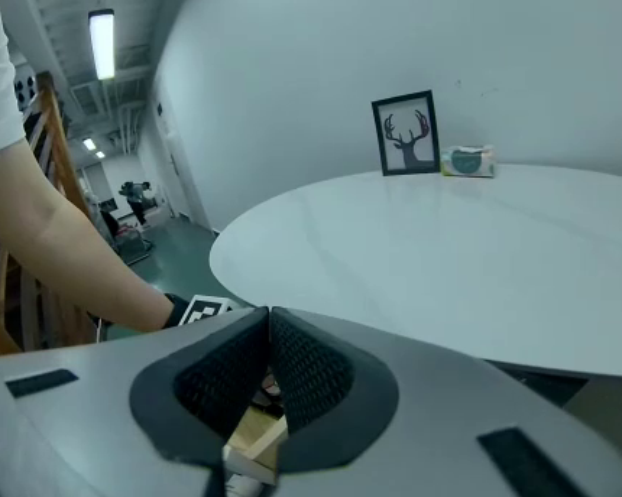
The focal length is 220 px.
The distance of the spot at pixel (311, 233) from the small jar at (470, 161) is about 39cm.
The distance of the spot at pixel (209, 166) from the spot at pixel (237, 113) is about 84cm.
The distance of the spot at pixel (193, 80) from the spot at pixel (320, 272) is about 186cm.
